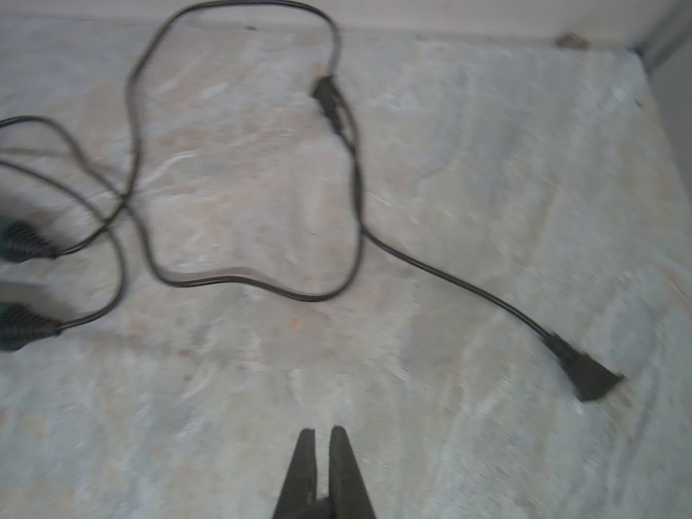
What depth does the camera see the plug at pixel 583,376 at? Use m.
0.216

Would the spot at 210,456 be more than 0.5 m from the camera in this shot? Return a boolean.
False

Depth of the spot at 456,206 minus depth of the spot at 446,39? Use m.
-0.083

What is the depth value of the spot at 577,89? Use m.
0.333

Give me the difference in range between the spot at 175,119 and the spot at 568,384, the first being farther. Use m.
0.056

